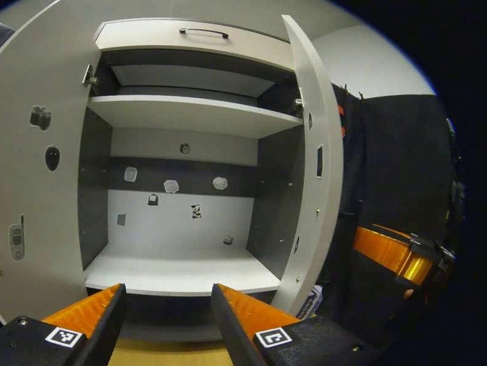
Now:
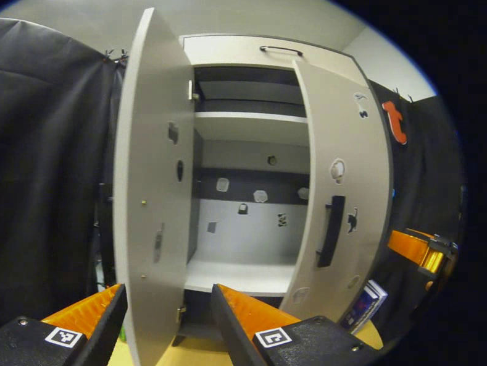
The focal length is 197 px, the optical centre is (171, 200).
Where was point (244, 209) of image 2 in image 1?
[154, 200]
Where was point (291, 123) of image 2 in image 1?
[200, 107]
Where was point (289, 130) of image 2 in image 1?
[201, 115]
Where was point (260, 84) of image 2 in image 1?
[177, 68]
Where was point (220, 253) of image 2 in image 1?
[130, 248]
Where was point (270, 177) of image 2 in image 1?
[182, 166]
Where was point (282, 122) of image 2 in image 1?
[189, 105]
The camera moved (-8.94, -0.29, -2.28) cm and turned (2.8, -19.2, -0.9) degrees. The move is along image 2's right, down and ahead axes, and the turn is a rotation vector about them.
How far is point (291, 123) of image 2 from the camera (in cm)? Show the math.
Match in image 1: (200, 107)
Lens distortion: too large to triangulate
Depth by eye ≈ 35.6 cm
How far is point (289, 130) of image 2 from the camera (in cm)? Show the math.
Match in image 1: (201, 115)
Lens distortion: too large to triangulate
Depth by eye ≈ 40.1 cm
